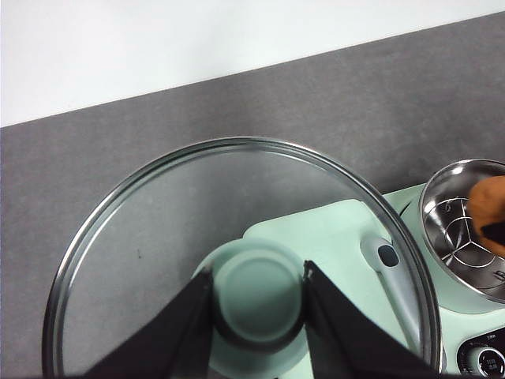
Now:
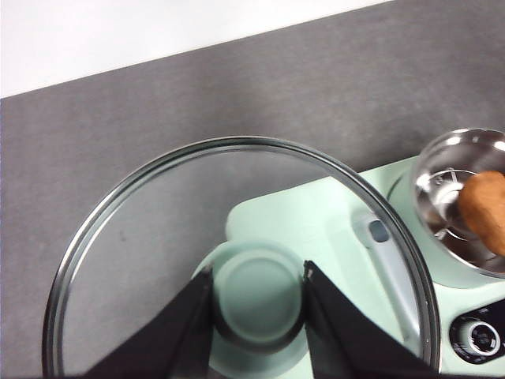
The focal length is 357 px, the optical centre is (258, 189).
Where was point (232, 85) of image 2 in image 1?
[246, 113]
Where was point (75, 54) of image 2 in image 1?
[99, 82]
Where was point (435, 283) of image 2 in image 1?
[443, 307]
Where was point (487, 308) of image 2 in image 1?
[494, 334]
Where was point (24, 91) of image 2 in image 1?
[48, 115]
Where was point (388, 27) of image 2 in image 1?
[394, 60]
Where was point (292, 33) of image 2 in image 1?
[303, 65]
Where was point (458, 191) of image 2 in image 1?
[465, 219]
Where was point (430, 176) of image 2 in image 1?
[438, 203]
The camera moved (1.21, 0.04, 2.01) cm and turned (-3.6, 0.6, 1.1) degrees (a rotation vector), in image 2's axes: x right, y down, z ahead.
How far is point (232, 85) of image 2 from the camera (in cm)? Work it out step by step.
Match in image 1: (246, 113)
Lens distortion: small
Corrected for the turn = (246, 113) rotated by (3.6, -0.6, -1.1) degrees = (240, 89)
Disparity in x = 240 - 232 = 8 px, too small to triangulate
Depth ≈ 58.0 cm
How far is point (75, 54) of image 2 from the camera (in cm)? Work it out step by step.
Match in image 1: (99, 82)
Lens distortion: small
Corrected for the turn = (99, 82) rotated by (3.6, -0.6, -1.1) degrees = (89, 60)
Disparity in x = 89 - 75 = 14 px
Pixels from centre = 89 - 258 = -169 px
Depth = (focal length * move right - pixels from centre * move ahead) / disparity = (357 * 1.21 - (-169) * 2.01) / 14 = (431.97 - (-339.69)) / 14 = 771.66 / 14 = 55.1 cm
